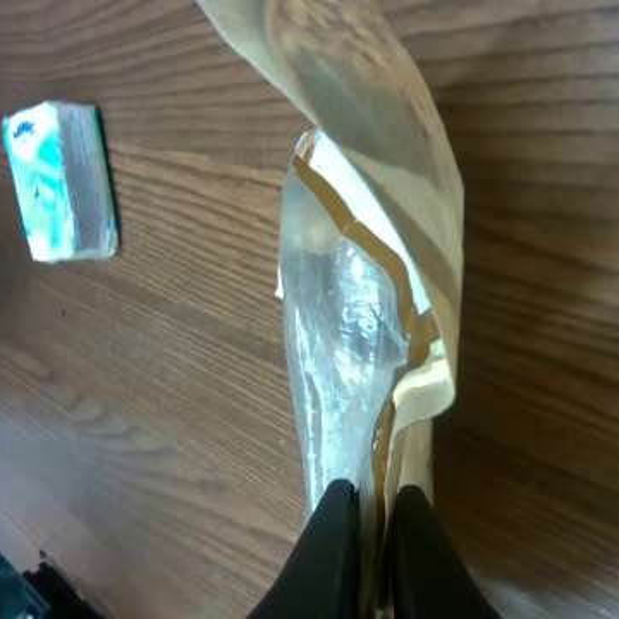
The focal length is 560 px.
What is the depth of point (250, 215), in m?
0.23
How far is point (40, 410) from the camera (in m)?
0.41
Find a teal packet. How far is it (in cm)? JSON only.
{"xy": [50, 131], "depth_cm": 26.1}
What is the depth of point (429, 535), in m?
0.07
